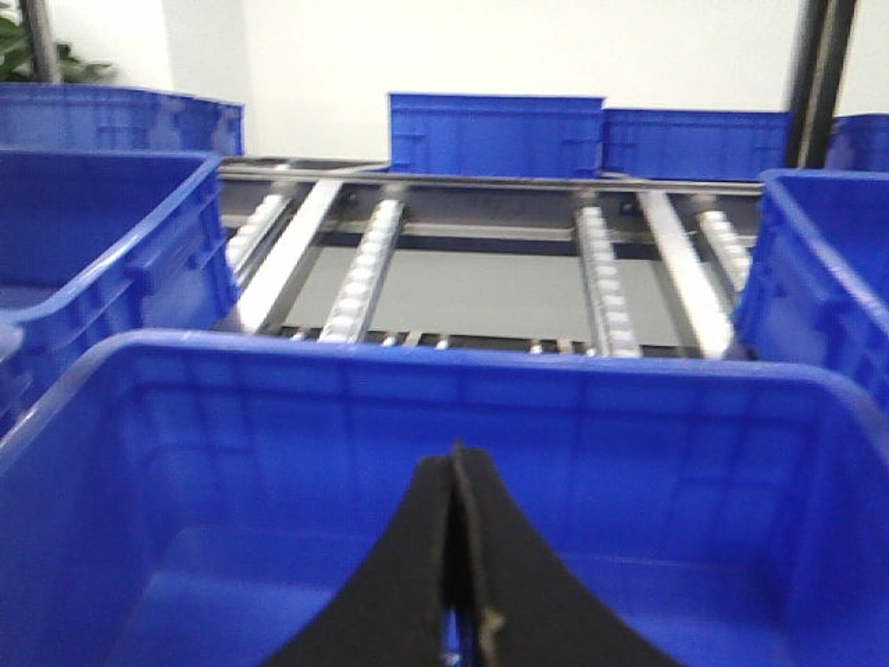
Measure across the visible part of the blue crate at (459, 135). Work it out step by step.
Real size ≈ 40.3 cm
Opposite edges: (391, 133), (601, 138)
Apparent size = √((601 - 391)² + (138 - 133)²) = 210 px
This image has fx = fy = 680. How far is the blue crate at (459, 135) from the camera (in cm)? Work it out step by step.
Depth = focal length × real size / apparent size = 680 × 40.3 / 210 = 130.5 cm
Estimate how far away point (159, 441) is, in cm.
43.2
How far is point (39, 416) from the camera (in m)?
0.344
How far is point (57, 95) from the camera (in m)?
1.440
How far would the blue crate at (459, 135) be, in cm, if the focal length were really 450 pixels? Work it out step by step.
Depth = focal length × real size / apparent size = 450 × 40.3 / 210 = 86.4 cm
